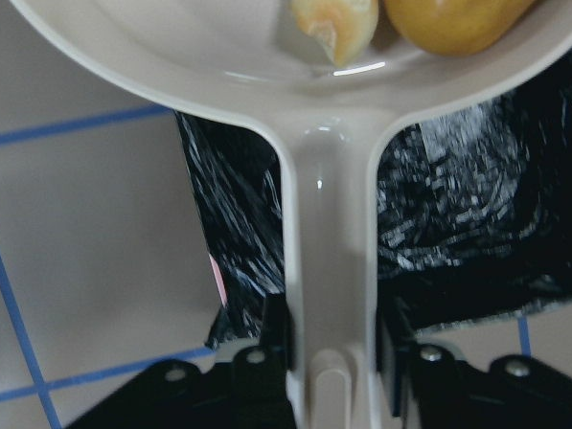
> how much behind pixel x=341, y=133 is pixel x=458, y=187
24.1 cm
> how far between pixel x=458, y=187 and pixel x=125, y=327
33.3 cm
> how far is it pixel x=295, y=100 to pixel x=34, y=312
37.0 cm
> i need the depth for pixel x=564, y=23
14.4 cm
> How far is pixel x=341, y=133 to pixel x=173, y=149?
28.2 cm
